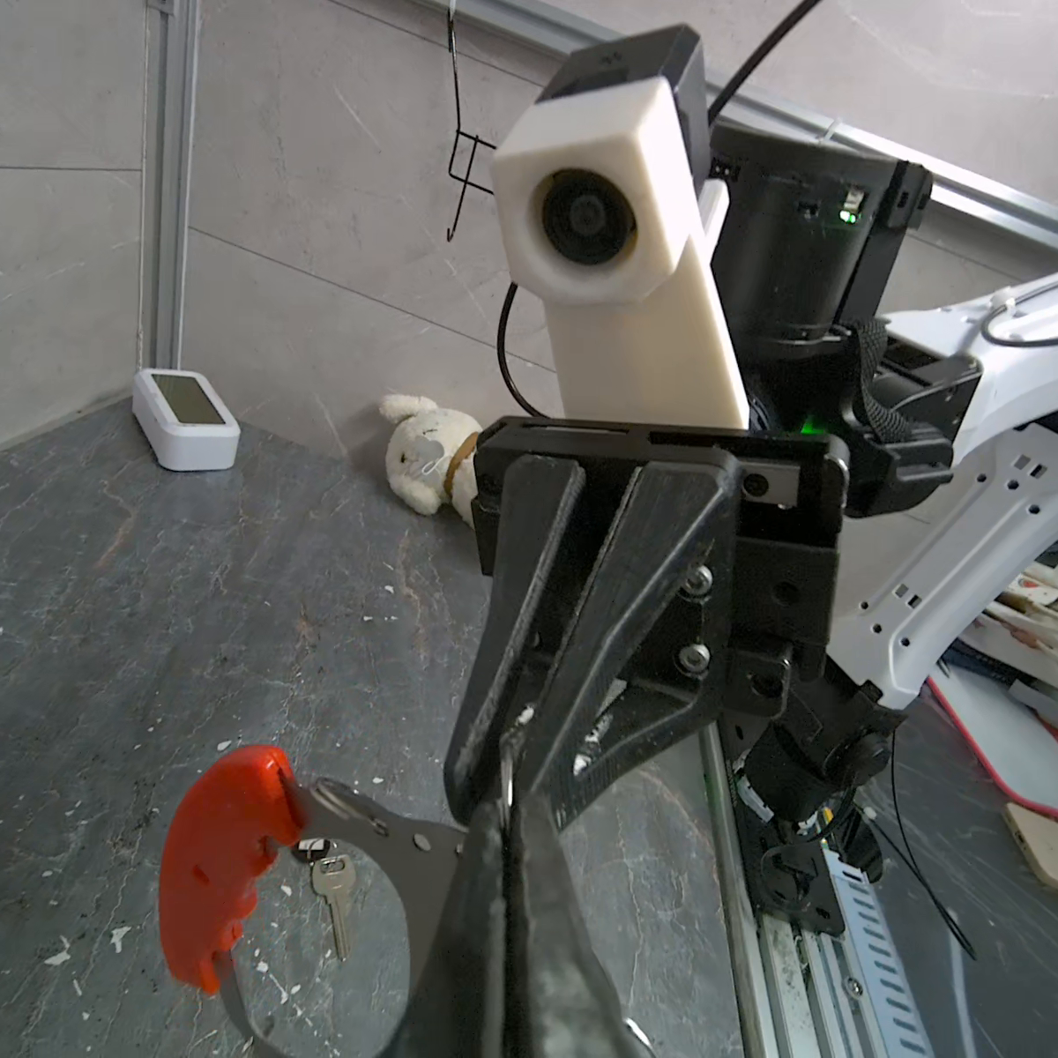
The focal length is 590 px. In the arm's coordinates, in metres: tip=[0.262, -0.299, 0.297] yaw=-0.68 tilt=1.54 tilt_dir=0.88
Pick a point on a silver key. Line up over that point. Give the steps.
Silver key: at (331, 893)
Spot straight below the gripper: (506, 843)
Gap right in the image ≈ -0.031 m
Gap up in the image ≈ 0.146 m (measured in the arm's xy plane; from this camera angle, the point appears below the landing spot)
Image right, in the arm's axes = (cos(yaw), sin(yaw)) = (cos(-0.68), sin(-0.68)) = (0.778, -0.629)
Image up, in the arm's axes = (-sin(yaw), cos(yaw)) = (0.629, 0.778)
Move = gap right · image right + gap up · image up = -0.031 · (0.778, -0.629) + 0.146 · (0.629, 0.778) = (0.068, 0.133) m
Target = tip + move = (0.262, -0.299) + (0.068, 0.133) = (0.330, -0.166) m
Distance to move = √(0.068² + 0.133²) = 0.149 m
Lined up already (within 0.02 m)? 0.149 ≥ 0.02, so no
